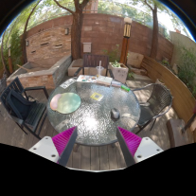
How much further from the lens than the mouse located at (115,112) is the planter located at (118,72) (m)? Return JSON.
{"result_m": 1.45}
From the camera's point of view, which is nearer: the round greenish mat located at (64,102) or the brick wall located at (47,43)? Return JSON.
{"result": "round greenish mat"}
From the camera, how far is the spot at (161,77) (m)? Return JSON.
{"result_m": 2.23}
